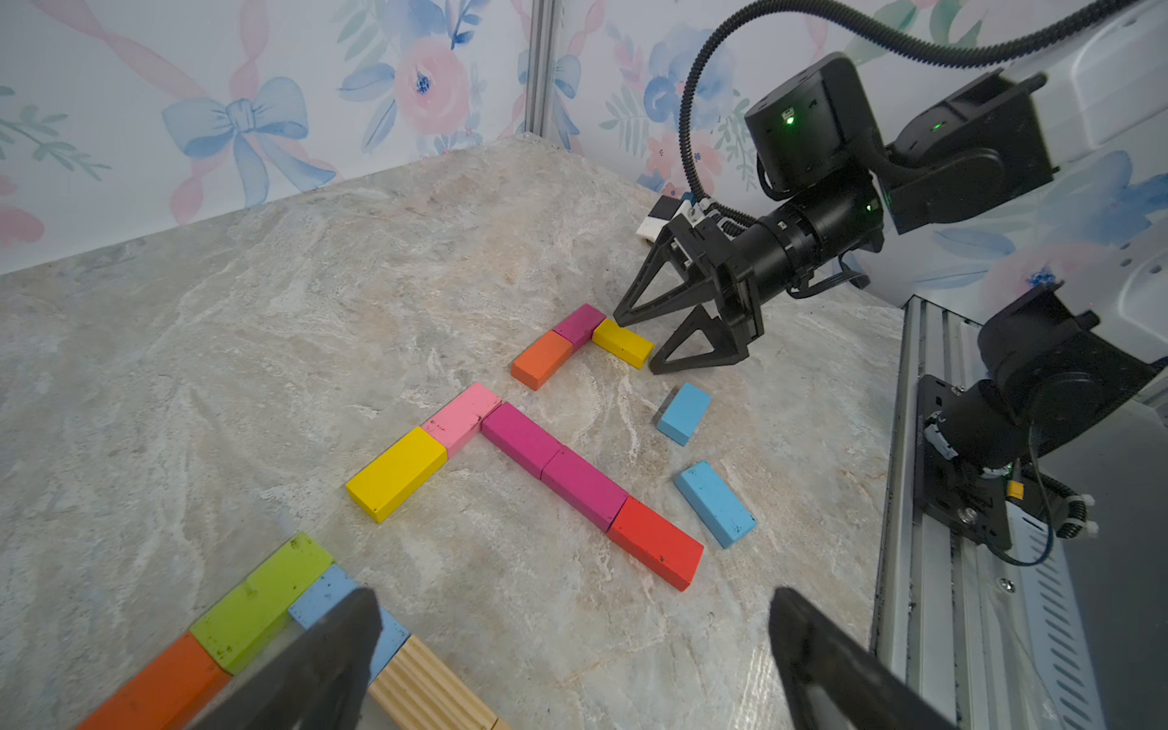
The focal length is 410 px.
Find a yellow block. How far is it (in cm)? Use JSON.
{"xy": [383, 485], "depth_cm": 27.1}
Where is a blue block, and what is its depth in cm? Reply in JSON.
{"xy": [699, 482], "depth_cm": 31.5}
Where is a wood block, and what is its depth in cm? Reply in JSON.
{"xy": [180, 680], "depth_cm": 19.3}
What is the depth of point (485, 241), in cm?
51.1
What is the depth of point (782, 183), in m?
0.306
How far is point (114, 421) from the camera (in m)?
0.283
